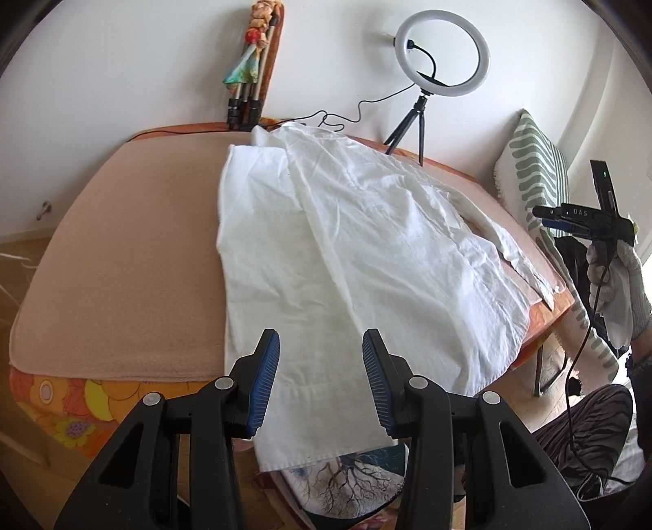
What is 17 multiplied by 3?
17 multiplied by 3 is 51.
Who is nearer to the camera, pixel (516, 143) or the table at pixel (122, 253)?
The table at pixel (122, 253)
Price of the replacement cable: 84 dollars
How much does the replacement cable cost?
The replacement cable costs 84 dollars.
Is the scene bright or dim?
The scene is brightly lit.
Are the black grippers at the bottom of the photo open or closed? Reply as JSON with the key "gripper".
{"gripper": "open"}
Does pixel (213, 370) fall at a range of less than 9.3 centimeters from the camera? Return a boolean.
False
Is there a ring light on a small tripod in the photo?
Yes, a ring light on a small black tripod stands at the back.
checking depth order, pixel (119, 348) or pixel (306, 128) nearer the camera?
Pixel (119, 348)
